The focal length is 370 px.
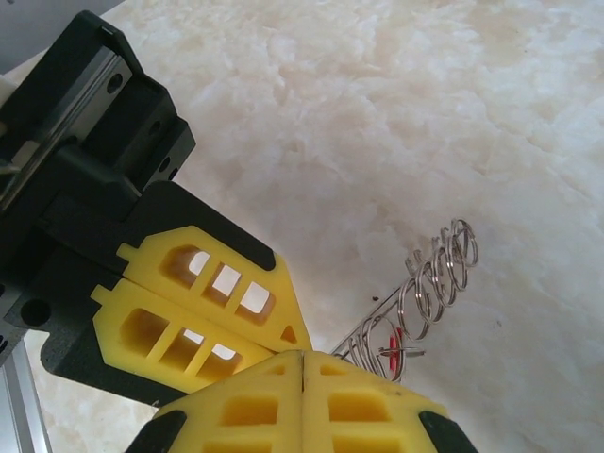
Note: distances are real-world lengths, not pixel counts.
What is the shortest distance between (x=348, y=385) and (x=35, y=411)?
11.25 inches

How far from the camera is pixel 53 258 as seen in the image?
0.282 ft

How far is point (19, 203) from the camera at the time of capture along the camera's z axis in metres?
0.084

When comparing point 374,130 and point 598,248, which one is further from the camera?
point 374,130

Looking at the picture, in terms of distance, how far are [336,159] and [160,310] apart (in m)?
0.227

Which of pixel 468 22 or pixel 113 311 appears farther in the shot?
pixel 468 22

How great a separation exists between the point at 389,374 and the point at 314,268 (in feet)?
0.273

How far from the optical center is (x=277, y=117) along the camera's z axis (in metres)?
0.331

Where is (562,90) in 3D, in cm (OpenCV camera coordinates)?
(19.9, -10.8, 28.1)

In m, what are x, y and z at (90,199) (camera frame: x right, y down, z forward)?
(-0.050, -0.007, 0.086)

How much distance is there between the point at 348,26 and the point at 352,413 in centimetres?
37.9

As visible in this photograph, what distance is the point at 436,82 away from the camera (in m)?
0.311

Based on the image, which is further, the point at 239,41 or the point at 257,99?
the point at 239,41

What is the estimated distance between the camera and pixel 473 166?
26.9 centimetres

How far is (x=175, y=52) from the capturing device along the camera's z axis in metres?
0.409

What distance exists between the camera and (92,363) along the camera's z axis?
8.9 cm

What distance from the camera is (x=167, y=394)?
9.9 cm
